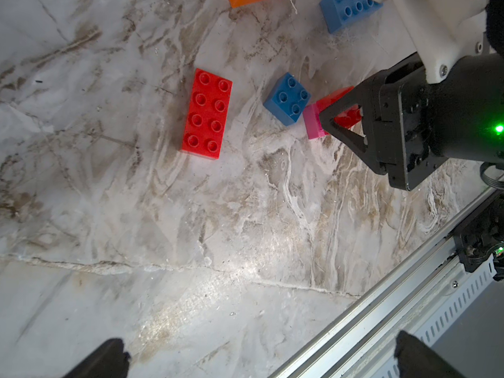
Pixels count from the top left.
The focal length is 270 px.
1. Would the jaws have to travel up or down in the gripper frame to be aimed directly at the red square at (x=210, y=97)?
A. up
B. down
A. up
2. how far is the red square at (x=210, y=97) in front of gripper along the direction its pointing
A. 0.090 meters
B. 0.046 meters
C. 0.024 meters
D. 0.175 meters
D. 0.175 meters
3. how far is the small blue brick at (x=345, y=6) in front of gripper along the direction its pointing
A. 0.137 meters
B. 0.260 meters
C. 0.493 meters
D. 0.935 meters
B. 0.260 meters
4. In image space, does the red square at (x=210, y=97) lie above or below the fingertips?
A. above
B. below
A. above
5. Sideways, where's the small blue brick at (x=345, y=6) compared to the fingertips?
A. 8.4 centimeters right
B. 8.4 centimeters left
A. 8.4 centimeters right
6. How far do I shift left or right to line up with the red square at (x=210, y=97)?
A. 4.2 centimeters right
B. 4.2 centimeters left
B. 4.2 centimeters left
